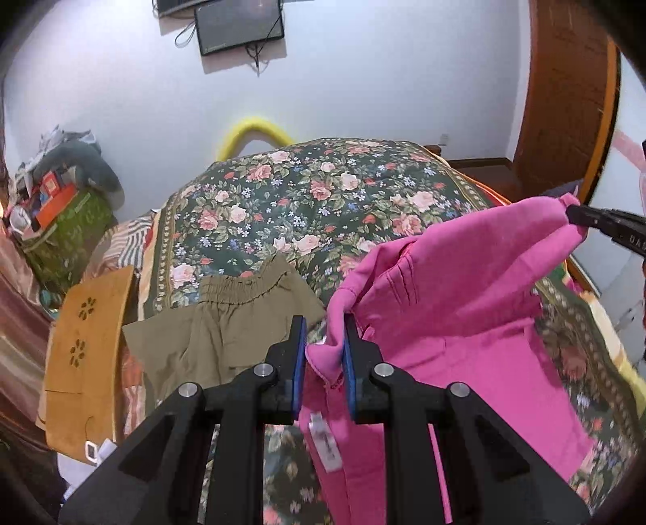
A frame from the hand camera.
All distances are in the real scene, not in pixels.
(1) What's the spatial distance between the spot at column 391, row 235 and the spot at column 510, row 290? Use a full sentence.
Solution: The spot at column 391, row 235 and the spot at column 510, row 290 are 28 centimetres apart.
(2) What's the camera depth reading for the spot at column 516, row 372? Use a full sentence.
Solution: The depth at the spot at column 516, row 372 is 16 centimetres.
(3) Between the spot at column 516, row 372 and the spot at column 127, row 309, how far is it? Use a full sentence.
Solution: The distance separating the spot at column 127, row 309 and the spot at column 516, row 372 is roughly 70 centimetres.
